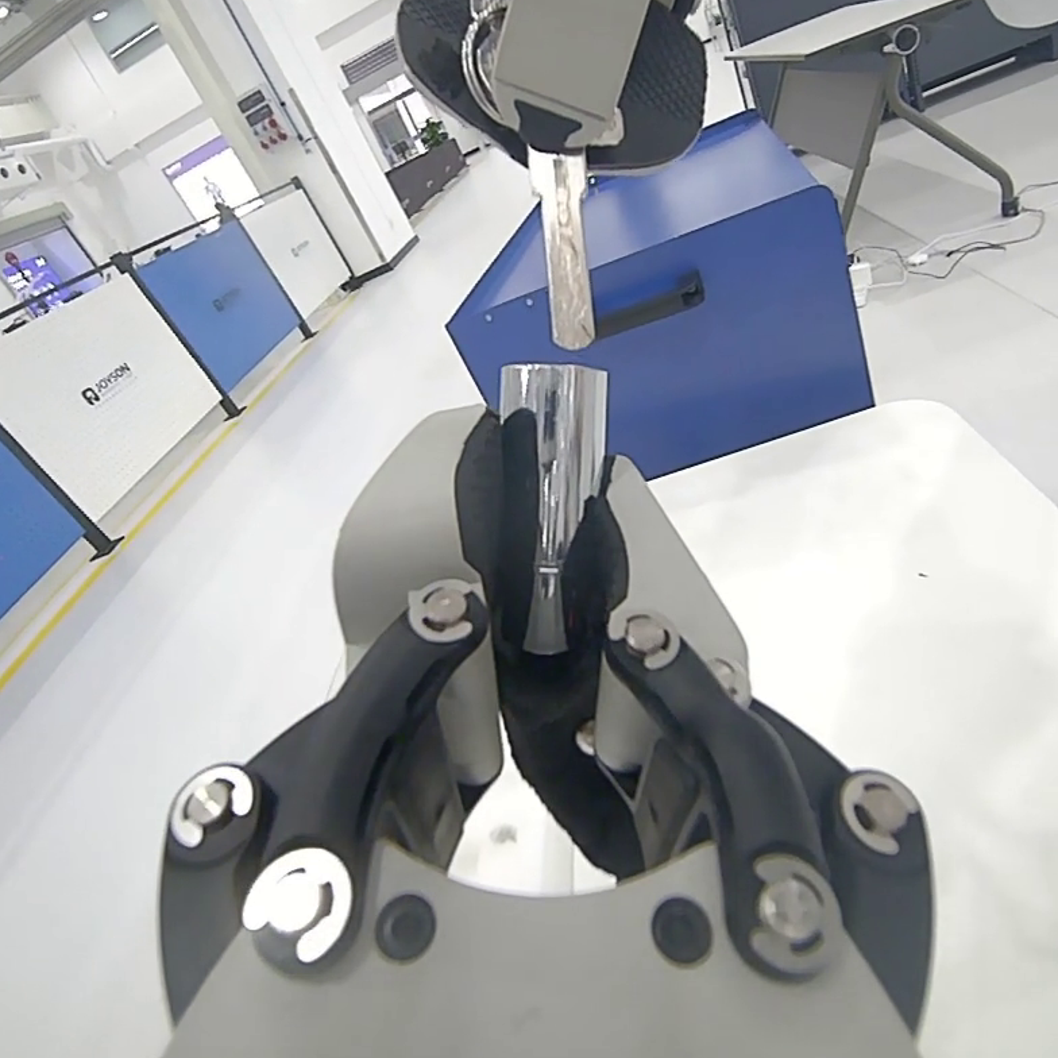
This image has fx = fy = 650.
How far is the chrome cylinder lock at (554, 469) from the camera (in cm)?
11.2
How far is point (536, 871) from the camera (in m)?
0.361
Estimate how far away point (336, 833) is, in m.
0.066
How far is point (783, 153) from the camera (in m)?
0.772
